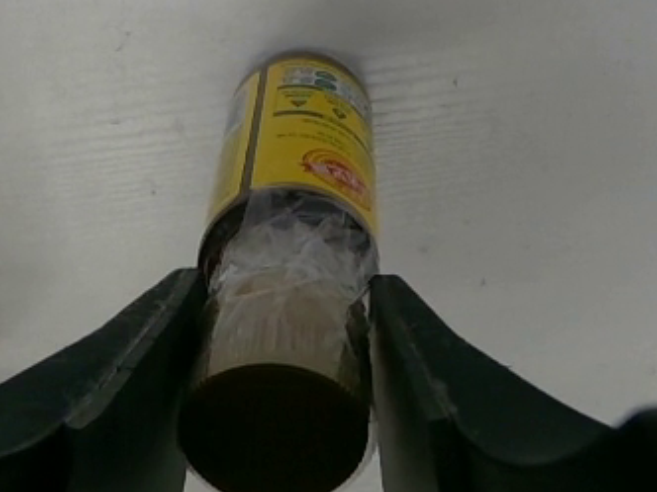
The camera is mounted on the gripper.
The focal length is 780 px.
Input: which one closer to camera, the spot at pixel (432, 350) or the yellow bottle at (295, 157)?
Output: The spot at pixel (432, 350).
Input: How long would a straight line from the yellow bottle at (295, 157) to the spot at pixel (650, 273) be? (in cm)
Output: Around 16.6 cm.
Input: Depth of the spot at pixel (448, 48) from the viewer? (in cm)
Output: Around 23.7 cm.
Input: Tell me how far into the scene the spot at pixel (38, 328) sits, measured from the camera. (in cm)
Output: Around 28.3 cm.
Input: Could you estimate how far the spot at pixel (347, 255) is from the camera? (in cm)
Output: Around 13.9 cm.
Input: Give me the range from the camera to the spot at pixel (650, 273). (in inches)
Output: Around 10.8 in.
